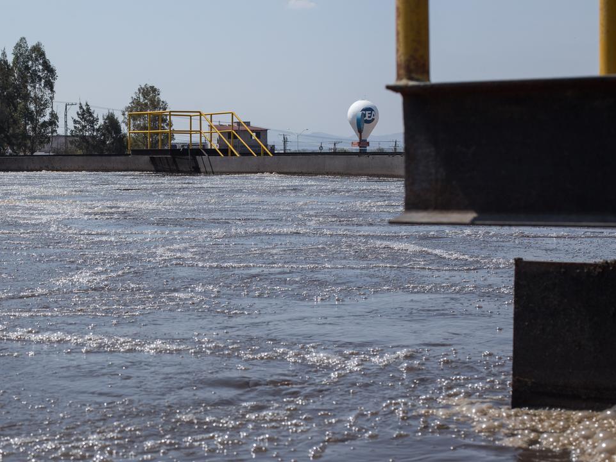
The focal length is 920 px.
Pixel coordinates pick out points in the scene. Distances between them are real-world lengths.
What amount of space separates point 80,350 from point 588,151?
275 cm

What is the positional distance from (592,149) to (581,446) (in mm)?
1029

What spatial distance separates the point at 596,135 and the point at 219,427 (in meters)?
1.67

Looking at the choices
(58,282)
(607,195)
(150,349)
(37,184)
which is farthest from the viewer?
(37,184)

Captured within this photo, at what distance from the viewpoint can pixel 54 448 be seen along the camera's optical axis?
316 centimetres

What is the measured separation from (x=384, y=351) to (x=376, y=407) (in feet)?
3.00

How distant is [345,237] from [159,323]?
16.0ft

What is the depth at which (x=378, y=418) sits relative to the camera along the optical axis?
3.49 m

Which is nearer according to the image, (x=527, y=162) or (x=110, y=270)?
(x=527, y=162)

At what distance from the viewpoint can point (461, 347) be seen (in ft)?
15.2

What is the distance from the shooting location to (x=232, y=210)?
13.9 meters

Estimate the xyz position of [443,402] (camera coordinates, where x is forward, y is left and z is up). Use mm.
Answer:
(3674, -538, -681)

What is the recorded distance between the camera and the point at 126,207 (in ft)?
48.6

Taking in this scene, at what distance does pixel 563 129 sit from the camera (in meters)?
2.86

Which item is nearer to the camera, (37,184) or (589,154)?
(589,154)

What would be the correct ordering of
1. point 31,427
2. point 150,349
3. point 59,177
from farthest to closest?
point 59,177 → point 150,349 → point 31,427

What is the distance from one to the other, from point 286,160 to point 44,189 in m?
9.20

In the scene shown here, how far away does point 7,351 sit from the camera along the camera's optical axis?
451 centimetres

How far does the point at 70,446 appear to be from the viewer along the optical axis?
10.4 feet

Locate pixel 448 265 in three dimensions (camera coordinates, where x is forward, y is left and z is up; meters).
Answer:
(7.68, -1.16, -0.29)

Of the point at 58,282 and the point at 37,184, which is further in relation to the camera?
the point at 37,184

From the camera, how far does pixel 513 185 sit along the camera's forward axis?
2918mm

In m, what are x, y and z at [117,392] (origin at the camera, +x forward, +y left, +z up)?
(3.82, 0.79, -0.67)
